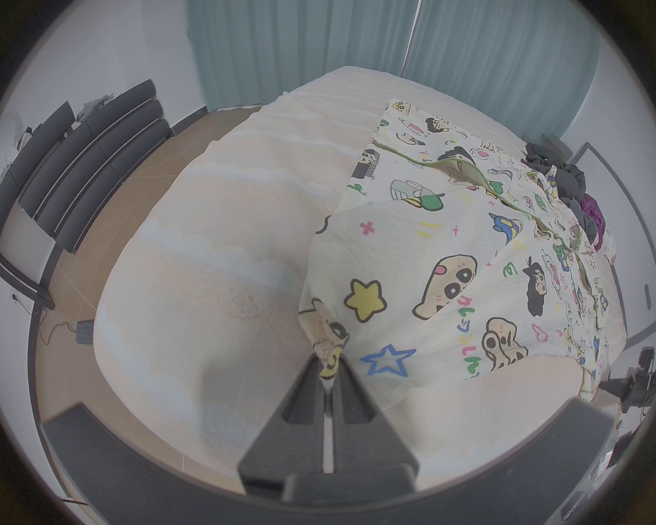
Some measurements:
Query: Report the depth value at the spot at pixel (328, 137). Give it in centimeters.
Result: 17.1 cm.
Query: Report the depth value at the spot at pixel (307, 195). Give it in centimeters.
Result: 12.2 cm.
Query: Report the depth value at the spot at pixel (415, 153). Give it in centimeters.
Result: 16.9 cm.
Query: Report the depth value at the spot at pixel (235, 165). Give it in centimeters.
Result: 13.8 cm.
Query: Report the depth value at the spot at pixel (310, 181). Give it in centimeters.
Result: 12.8 cm.
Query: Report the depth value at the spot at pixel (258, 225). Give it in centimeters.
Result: 11.2 cm.
